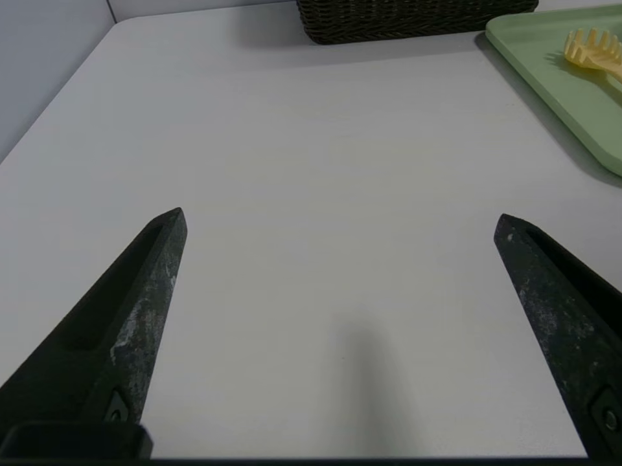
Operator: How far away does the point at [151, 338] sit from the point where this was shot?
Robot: 0.094 metres.
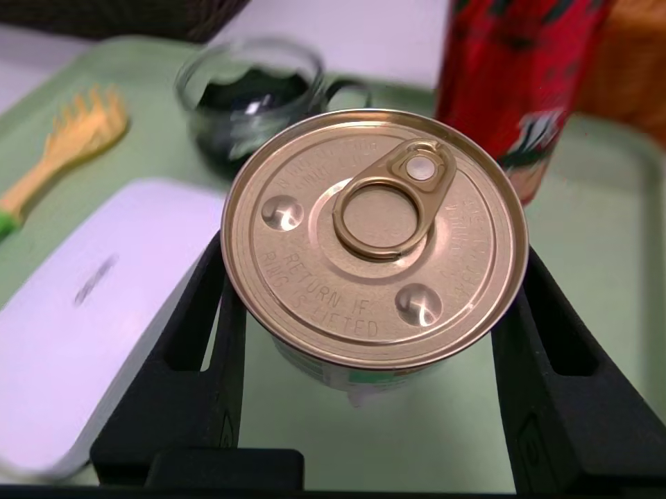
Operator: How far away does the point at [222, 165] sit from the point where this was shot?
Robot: 0.231 metres.
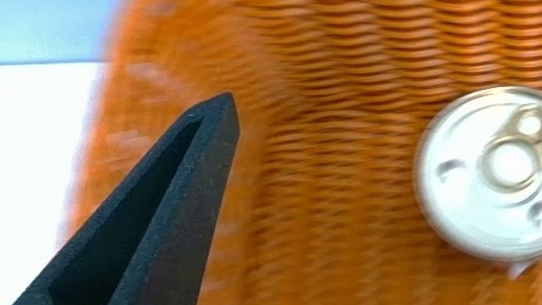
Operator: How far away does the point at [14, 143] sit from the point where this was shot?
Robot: 0.371 metres.
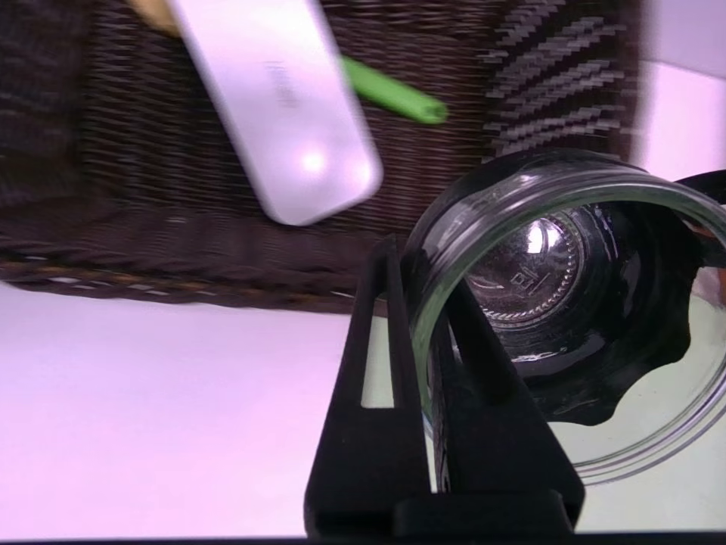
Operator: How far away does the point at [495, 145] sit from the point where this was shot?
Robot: 0.297 metres.
